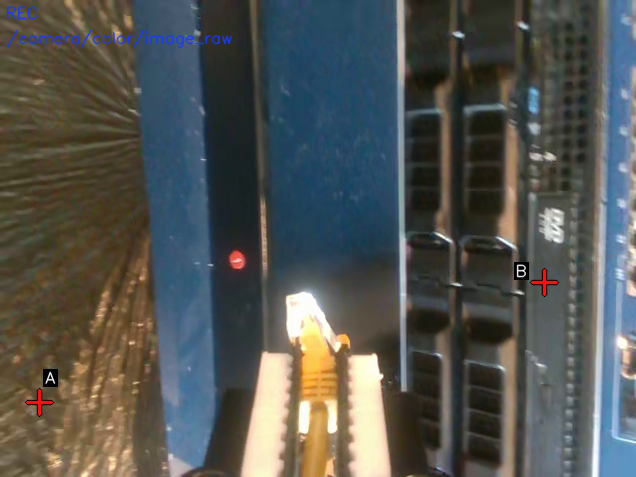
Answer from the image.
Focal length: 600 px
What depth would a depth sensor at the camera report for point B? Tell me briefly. Estimated at 25.4 centimetres.
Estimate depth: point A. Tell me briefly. 24.5 centimetres, roughly.
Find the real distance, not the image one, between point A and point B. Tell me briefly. About 21.2 centimetres, straight-line.
